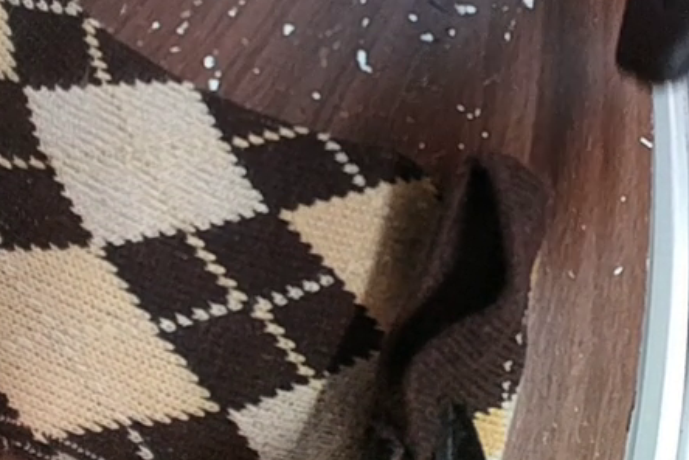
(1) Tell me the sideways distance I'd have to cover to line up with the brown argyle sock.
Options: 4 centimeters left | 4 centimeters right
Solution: 4 centimeters left
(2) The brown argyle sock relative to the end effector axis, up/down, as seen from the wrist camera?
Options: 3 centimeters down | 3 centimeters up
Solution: 3 centimeters up
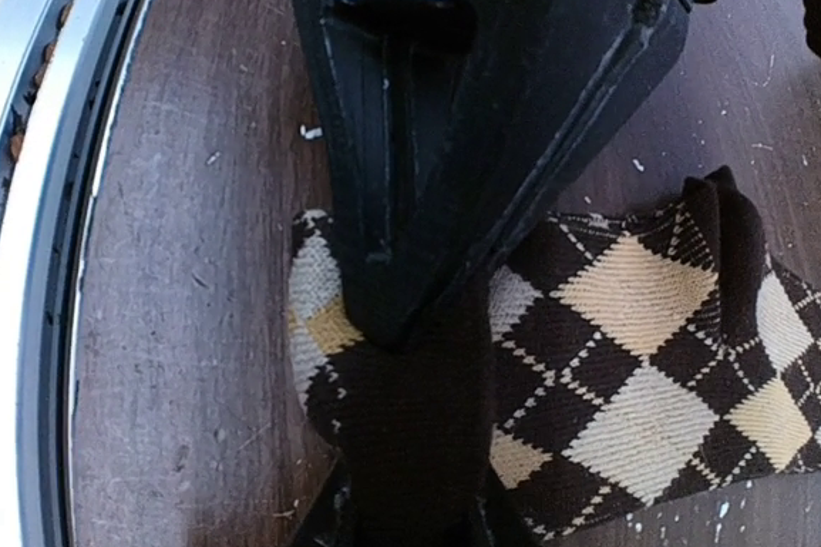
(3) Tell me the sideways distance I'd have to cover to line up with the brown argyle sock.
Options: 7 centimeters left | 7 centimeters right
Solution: 7 centimeters right
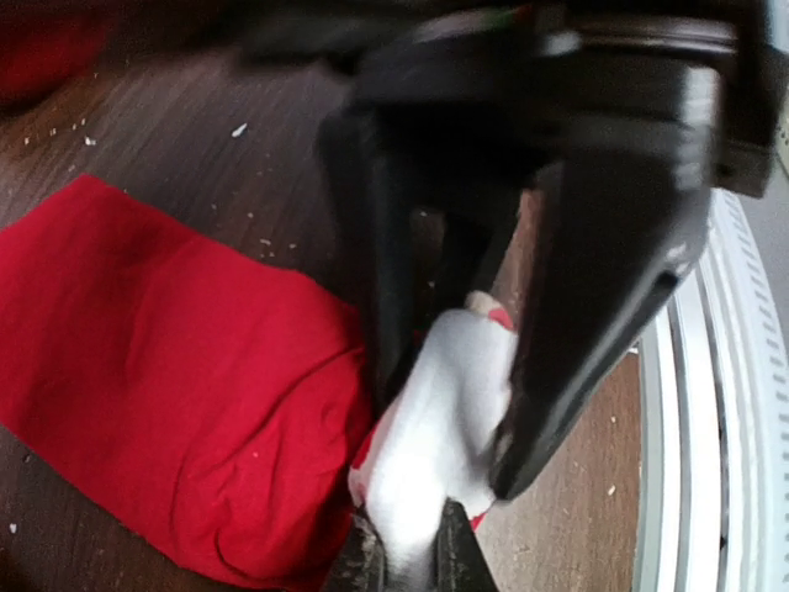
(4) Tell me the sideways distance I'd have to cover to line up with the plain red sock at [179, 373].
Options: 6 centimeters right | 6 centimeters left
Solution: 6 centimeters left
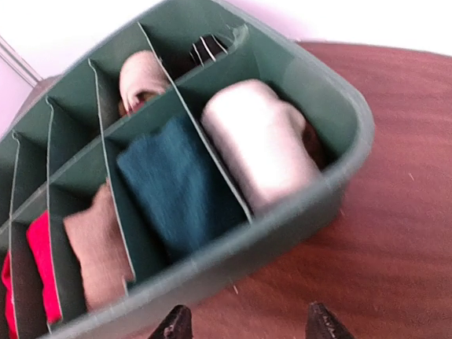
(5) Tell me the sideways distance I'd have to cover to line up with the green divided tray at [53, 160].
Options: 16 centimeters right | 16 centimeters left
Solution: 16 centimeters left
